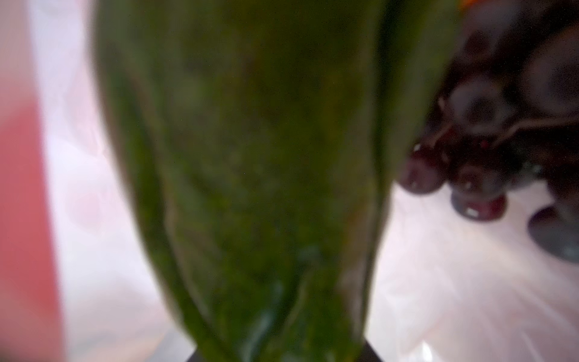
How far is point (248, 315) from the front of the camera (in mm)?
69

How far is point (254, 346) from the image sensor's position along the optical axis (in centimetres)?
6.0

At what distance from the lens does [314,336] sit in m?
0.060

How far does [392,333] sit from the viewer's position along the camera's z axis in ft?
0.414

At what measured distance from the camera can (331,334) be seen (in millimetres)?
61

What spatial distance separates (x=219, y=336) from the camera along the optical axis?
10.0 centimetres
